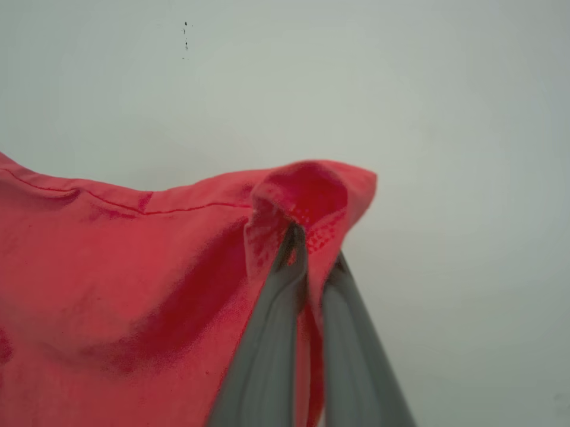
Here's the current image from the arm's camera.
Q1. Estimate the camera's range to the point at (x=228, y=59).
A1. 42.8 centimetres

Q2. Tell me the distance between the camera and the point at (x=22, y=144).
A2. 66.9 centimetres

Q3. Check whether the point at (x=88, y=75) lies at a greater depth than the point at (x=488, y=277). Return a boolean.
A3. true

Q4. From the camera, how far is the point at (x=481, y=275)?
A4. 35.3 centimetres

